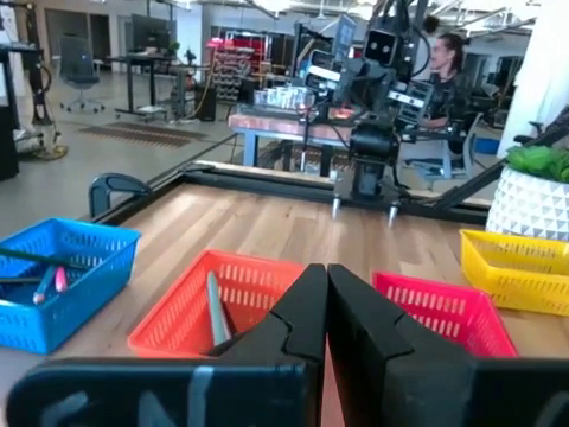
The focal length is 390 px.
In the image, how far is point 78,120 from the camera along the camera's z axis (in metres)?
4.848

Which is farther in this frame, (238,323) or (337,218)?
(337,218)

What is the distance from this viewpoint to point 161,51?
4.450 meters

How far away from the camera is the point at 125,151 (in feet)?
12.959

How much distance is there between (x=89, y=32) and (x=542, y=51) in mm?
4474

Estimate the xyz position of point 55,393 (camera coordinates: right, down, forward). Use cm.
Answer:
(-2.0, 1.6, 3.4)

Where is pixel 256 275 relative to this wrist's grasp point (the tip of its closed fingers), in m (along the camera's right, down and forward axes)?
(-0.042, 0.043, 0.282)

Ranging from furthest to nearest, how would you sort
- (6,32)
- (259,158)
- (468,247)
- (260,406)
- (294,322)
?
(6,32) > (259,158) > (468,247) > (294,322) > (260,406)

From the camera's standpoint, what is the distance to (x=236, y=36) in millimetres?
4338

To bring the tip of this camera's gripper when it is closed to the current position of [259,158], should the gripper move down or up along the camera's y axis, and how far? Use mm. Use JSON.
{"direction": "up", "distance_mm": 283}

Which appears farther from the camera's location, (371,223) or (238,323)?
(371,223)

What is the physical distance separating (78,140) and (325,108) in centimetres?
342.3

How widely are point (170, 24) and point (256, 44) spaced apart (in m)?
1.012

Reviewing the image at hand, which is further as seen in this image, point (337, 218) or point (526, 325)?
point (337, 218)

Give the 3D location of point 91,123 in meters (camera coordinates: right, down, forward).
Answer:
(-2.338, -1.087, 4.728)

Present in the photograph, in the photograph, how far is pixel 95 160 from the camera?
3618 millimetres

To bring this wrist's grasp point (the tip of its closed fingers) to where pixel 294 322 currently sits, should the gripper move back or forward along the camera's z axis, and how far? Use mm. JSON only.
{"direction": "back", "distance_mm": 40}

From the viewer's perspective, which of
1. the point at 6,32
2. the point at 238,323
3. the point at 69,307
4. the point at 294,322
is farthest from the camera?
the point at 6,32

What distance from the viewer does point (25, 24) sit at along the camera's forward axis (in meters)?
3.900

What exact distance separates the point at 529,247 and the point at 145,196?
0.587 metres

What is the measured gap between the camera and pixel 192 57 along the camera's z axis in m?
4.445

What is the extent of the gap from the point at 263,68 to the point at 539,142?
391.2cm

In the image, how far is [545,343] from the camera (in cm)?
38.9

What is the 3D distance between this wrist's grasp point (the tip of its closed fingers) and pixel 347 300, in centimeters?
2.9

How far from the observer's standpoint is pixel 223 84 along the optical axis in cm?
451.0

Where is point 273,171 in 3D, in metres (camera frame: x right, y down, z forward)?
(-0.025, -0.096, 0.881)

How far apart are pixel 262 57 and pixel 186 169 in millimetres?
3877
